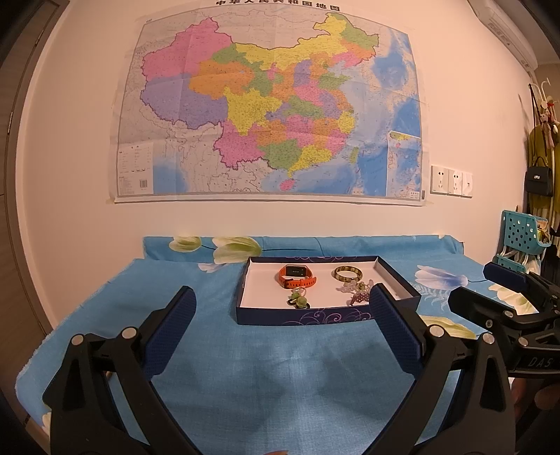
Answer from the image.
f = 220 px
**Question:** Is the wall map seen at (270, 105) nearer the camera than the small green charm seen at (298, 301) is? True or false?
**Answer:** False.

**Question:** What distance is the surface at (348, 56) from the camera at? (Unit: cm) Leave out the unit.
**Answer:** 44.2

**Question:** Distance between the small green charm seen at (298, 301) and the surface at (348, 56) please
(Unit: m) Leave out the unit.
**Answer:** 0.625

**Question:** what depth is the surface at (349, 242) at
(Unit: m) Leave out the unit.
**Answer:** 0.549

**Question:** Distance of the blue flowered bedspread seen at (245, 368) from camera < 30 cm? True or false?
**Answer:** True.

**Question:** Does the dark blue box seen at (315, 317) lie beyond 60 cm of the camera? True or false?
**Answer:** False.

